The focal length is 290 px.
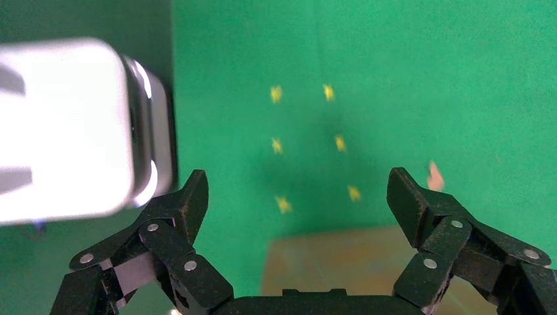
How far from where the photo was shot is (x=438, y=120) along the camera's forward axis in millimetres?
346

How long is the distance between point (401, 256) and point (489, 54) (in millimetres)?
265

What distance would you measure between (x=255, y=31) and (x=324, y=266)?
0.311 m

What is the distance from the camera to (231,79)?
371 millimetres

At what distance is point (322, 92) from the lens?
1.181 feet

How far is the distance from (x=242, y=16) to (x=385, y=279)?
377mm

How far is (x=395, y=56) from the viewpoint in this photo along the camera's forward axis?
351 mm

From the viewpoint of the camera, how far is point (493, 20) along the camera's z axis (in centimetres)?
34.0

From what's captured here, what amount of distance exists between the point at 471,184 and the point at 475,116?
0.270 feet

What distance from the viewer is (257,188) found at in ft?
1.215

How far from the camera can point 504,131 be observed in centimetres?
33.8

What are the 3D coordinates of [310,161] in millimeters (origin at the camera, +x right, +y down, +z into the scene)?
(38, 0, 363)

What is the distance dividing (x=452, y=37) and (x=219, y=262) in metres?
0.407

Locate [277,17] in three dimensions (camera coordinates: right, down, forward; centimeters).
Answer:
(-0.4, -18.3, 36.5)

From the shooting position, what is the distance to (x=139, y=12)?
0.464 m

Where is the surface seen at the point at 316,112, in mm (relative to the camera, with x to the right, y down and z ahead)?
(45, -61, 361)

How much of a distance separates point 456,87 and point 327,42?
0.545 ft

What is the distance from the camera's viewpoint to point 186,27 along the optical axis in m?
0.377
